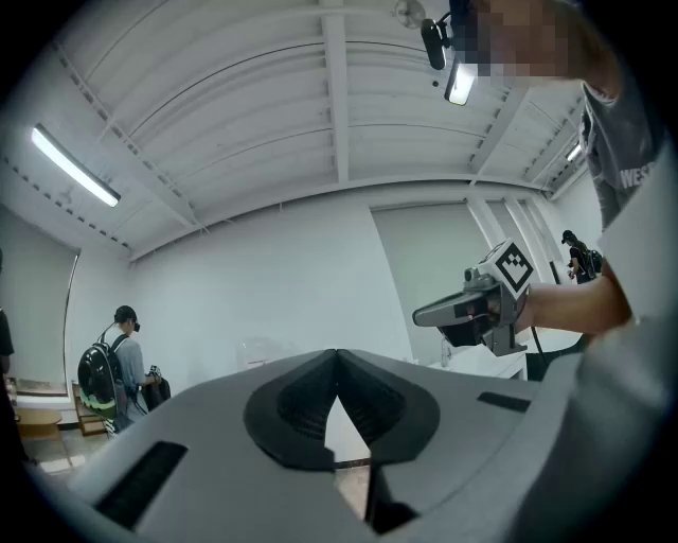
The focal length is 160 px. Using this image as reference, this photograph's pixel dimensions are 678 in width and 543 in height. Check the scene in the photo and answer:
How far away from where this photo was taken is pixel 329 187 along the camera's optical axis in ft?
4.965

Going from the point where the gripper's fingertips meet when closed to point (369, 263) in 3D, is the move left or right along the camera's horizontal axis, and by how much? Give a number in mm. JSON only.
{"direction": "right", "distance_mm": 262}

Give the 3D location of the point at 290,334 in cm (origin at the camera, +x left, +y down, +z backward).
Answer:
(39.3, 52.5, -123.4)

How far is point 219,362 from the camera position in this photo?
1164 mm

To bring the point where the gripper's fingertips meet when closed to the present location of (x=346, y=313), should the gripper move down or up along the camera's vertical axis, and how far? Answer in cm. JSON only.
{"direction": "down", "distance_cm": 29.2}

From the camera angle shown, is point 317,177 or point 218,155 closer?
point 218,155

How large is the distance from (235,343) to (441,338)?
6.096 ft

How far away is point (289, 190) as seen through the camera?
1.490m

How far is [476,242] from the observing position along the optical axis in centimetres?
161.1

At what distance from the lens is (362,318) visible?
49.11 inches

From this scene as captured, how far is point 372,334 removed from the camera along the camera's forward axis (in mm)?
1203

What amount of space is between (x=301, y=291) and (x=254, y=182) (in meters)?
1.230

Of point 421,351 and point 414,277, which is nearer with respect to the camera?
point 421,351

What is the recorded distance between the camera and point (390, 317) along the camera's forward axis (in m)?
1.237

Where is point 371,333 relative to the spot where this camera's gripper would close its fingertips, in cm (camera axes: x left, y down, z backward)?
(-25.0, 44.4, -109.5)

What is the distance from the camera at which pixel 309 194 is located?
1.556m

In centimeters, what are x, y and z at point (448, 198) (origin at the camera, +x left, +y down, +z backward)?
(-144.2, -94.6, -175.4)

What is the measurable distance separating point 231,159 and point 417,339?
232.6 cm

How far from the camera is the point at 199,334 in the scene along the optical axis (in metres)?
1.250

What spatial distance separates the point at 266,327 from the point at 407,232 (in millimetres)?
1703

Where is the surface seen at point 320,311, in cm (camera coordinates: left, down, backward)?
(15.0, 33.3, -128.5)

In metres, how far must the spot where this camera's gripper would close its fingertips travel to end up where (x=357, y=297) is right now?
1.217

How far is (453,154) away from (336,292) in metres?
2.060

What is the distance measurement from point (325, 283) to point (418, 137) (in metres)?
1.702

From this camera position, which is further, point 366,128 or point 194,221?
point 194,221
